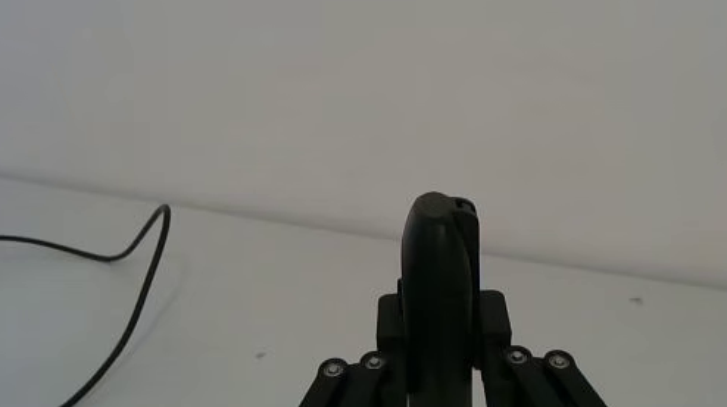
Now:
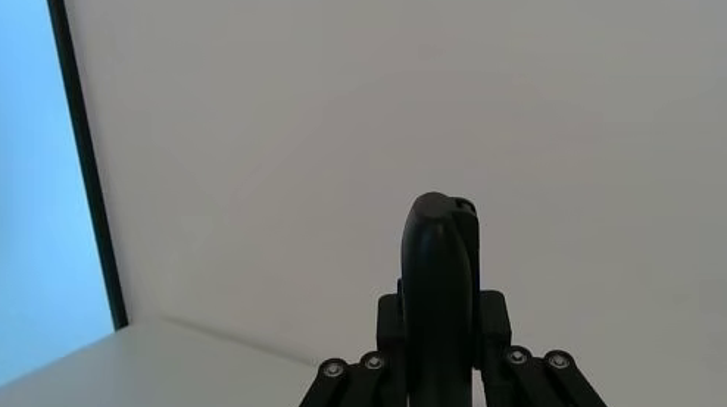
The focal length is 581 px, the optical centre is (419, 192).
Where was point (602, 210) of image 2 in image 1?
out of view
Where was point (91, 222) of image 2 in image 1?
out of view
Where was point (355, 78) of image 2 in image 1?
out of view
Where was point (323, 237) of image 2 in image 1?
[106, 26]
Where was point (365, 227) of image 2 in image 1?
[158, 7]
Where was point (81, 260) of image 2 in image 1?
out of view
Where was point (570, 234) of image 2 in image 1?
out of view
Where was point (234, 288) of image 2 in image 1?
[0, 108]
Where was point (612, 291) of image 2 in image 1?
[446, 60]
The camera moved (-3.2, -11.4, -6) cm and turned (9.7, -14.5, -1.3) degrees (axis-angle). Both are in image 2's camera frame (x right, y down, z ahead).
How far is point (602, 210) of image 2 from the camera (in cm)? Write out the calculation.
Same point in image 1: out of view, so can't triangulate
Depth ≈ 50.1 cm
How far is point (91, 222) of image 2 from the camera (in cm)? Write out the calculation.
Same point in image 1: out of view, so can't triangulate
Depth ≈ 89.8 cm
